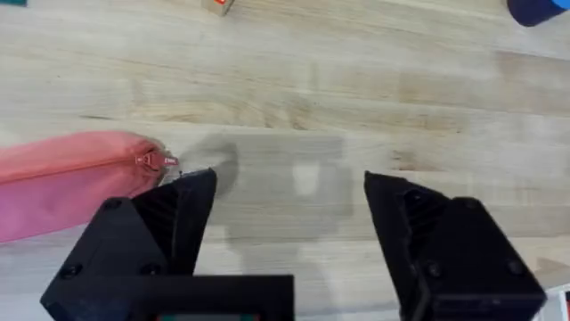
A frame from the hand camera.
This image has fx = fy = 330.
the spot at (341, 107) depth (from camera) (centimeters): 41.9
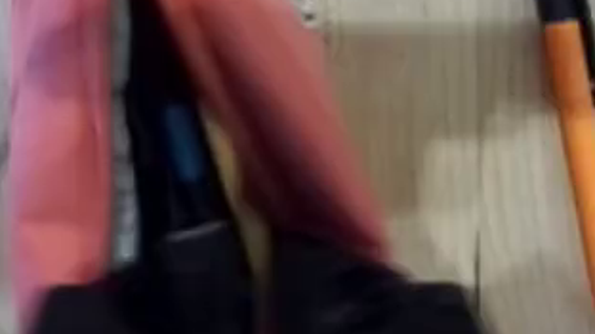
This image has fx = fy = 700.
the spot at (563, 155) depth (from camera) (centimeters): 24.7
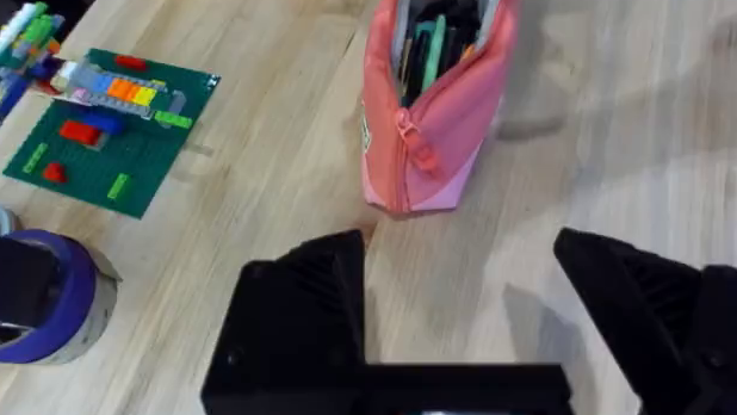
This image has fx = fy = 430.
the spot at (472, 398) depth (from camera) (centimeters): 10.1
